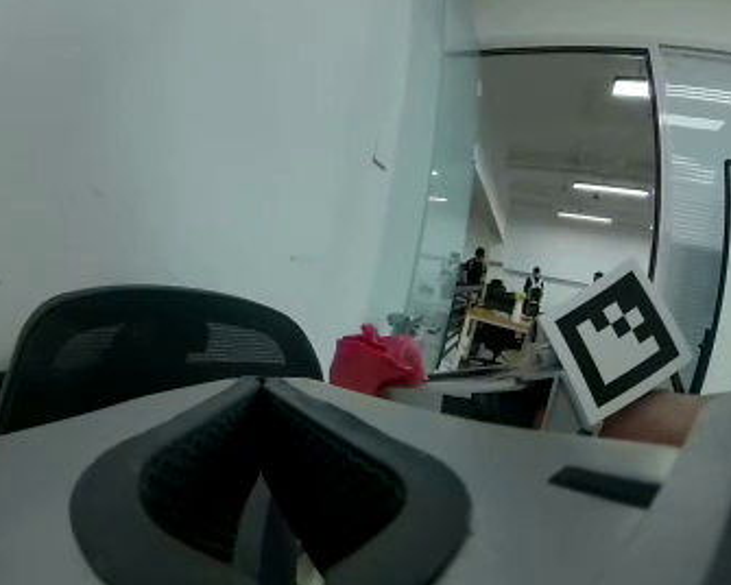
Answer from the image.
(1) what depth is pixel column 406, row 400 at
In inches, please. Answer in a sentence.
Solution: Looking through the camera, pixel column 406, row 400 is about 9.7 inches away.
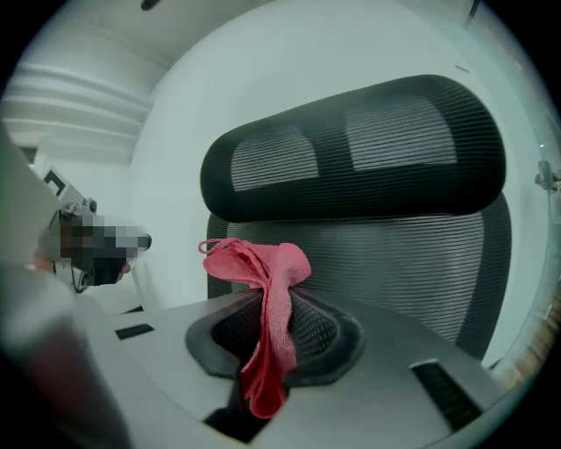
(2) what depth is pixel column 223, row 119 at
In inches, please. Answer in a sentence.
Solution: Looking through the camera, pixel column 223, row 119 is about 13.8 inches away.
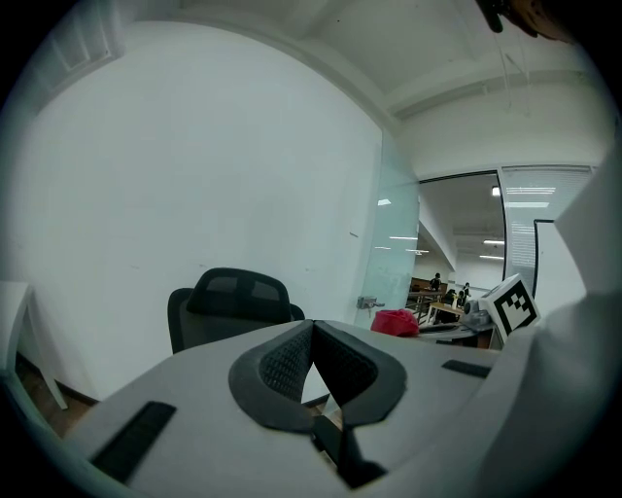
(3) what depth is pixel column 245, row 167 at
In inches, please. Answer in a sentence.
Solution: Looking through the camera, pixel column 245, row 167 is about 22.5 inches away.
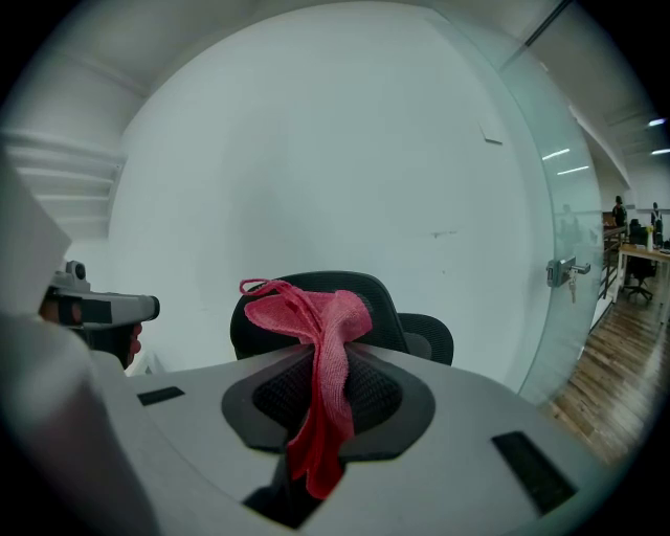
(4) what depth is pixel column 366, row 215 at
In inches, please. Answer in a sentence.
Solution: Looking through the camera, pixel column 366, row 215 is about 14.6 inches away.
